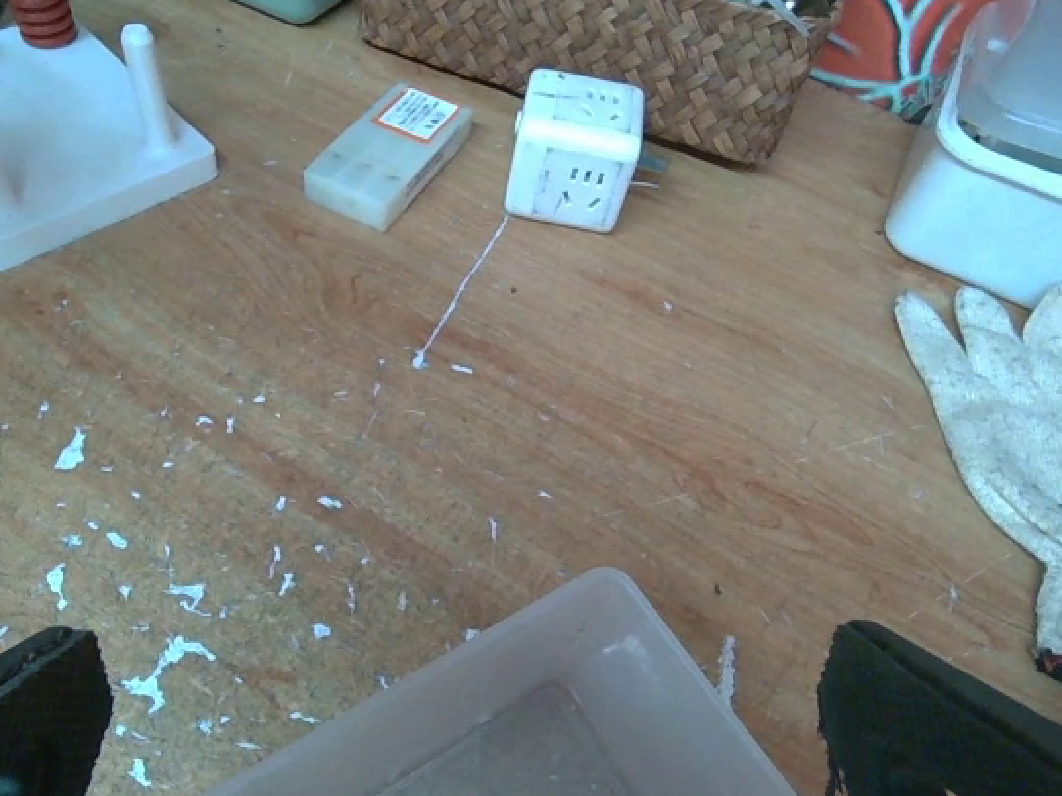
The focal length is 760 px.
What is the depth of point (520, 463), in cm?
30.7
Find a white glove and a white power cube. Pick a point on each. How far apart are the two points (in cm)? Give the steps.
White glove: at (1008, 397), depth: about 35.0 cm
White power cube: at (577, 128), depth: about 35.0 cm
Offset across the image: about 23.6 cm
Depth offset = 35.0 - 35.0 = 0.0 cm
Straight-line distance = sqrt(offset across the image^2 + depth offset^2) = sqrt(23.6^2 + 0.0^2) = 23.6 cm
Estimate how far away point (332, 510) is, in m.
0.286
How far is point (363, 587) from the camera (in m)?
0.270
